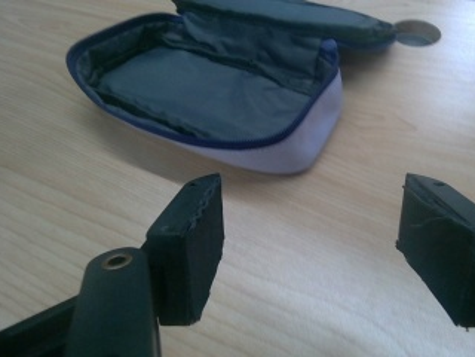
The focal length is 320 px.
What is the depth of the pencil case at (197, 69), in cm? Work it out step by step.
Actual span ≈ 21.9 cm
Endpoints: (75, 45), (341, 98)
Span in pixels = √((341 - 75)² + (98 - 45)²) = 271 px
Distance = focal length × actual span / span in pixels = 320 × 21.9 / 271 = 25.9 cm
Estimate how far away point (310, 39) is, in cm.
26.1
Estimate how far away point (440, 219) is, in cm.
7.8
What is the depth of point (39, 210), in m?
0.225
